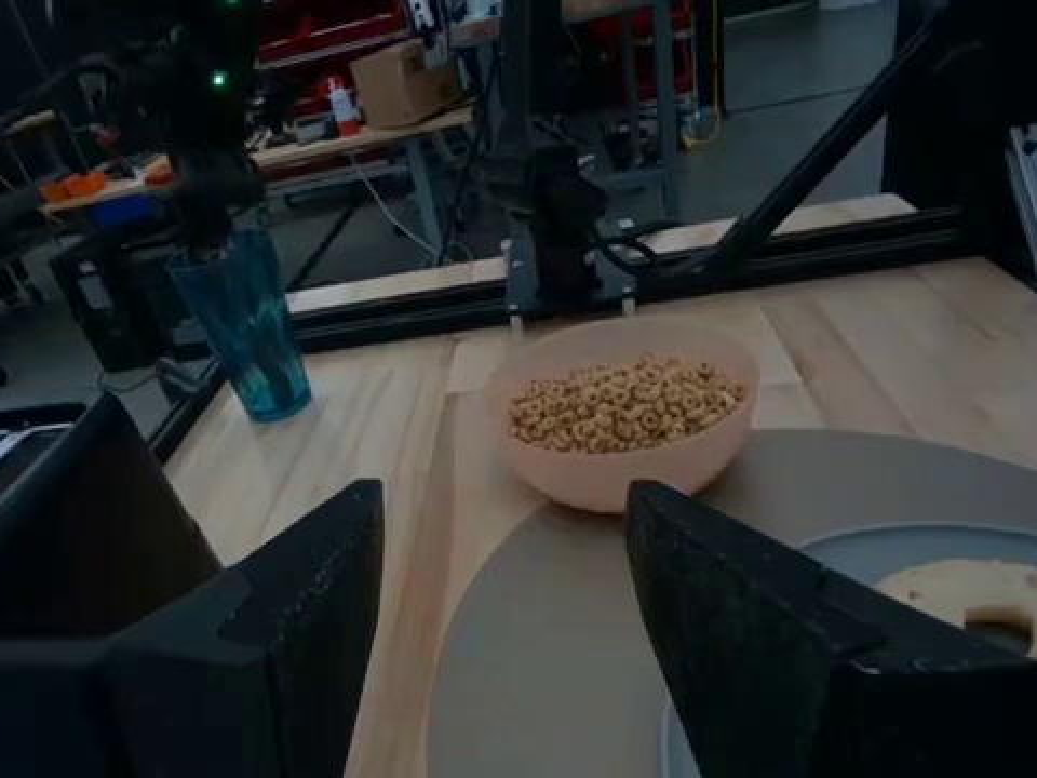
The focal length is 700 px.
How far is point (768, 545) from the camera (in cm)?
8.2
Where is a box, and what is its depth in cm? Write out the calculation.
Location: (409, 89)
Opposite edges: (360, 101), (452, 64)
Span in the image = sqrt((452 - 360)^2 + (101 - 64)^2) = 99 px
Actual span: about 39.2 cm
Depth = focal length * actual span / span in the image = 700 * 39.2 / 99 = 277.2 cm
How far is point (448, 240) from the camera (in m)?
3.175
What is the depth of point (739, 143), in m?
3.748
